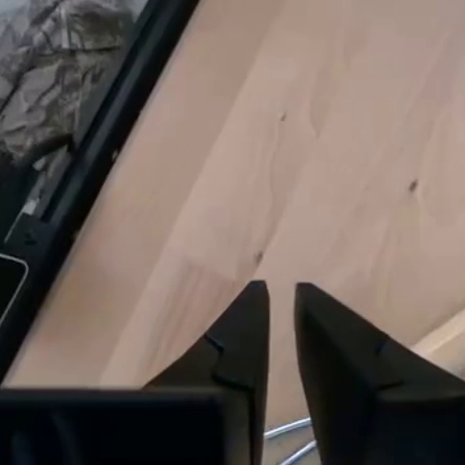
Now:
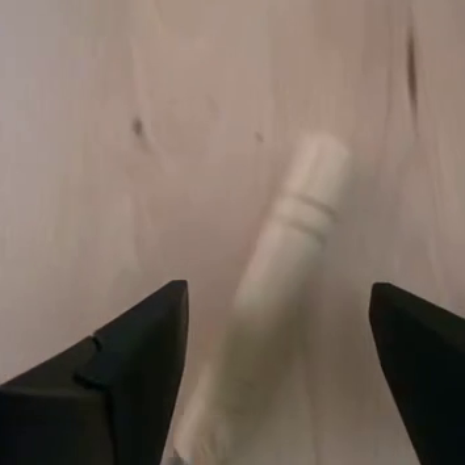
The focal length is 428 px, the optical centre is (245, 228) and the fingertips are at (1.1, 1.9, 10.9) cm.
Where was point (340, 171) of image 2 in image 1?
out of view
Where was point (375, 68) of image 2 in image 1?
out of view
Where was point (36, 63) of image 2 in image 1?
[363, 111]
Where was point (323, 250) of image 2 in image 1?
out of view
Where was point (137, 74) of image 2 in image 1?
[428, 150]
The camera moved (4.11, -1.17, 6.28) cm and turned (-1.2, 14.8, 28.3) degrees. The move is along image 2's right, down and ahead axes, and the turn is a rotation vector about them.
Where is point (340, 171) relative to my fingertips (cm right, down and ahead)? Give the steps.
Match in image 1: out of view, so can't triangulate
Depth by eye ≈ 13.0 cm
Right of the camera = (x - centre x) × depth / focal length = (340 - 245) × 13.0 / 428 = 2.9 cm
Down from the camera = (y - centre y) × depth / focal length = (171 - 228) × 13.0 / 428 = -1.7 cm
Offset = (right, down, depth) - fingertips = (2.9, -1.7, 13.0) - (1.1, 1.9, 10.9) = (1.8, -3.6, 2.1) cm
Would closing now pinch that exact spot? no
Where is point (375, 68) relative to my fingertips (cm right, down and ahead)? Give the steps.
Match in image 1: out of view, so can't triangulate
Depth by eye ≈ 13.4 cm
Right of the camera = (x - centre x) × depth / focal length = (375 - 245) × 13.4 / 428 = 4.1 cm
Down from the camera = (y - centre y) × depth / focal length = (68 - 228) × 13.4 / 428 = -5.0 cm
Offset = (right, down, depth) - fingertips = (4.1, -5.0, 13.4) - (1.1, 1.9, 10.9) = (3.0, -6.9, 2.5) cm
Would closing now pinch that exact spot? no
